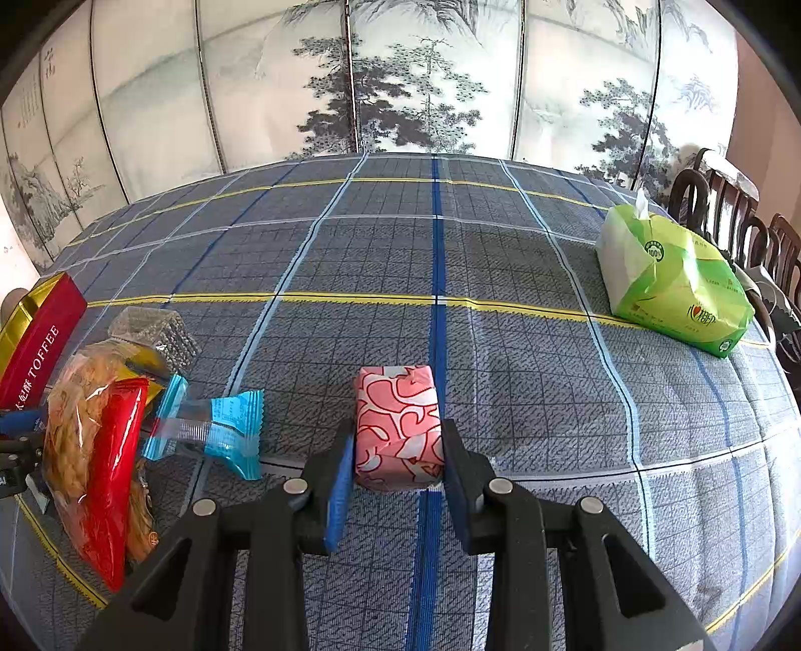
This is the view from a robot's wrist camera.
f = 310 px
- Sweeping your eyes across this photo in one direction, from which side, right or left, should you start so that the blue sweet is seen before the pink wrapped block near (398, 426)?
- Left
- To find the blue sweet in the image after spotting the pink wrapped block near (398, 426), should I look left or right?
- Left
